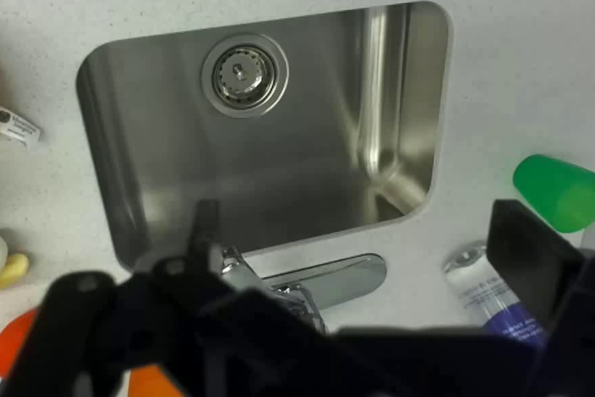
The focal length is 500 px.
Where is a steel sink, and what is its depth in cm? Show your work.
Location: (254, 152)
Edge pixels: (93, 160), (441, 112)
Apparent span = √((441 − 93)² + (160 − 112)²) = 351 px
Physical span ≈ 37.3 cm
Depth = focal length × physical span ÷ apparent span = 500 × 37.3 ÷ 351 = 53.1 cm
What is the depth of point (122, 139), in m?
0.509
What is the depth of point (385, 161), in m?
0.628
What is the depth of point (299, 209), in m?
0.611
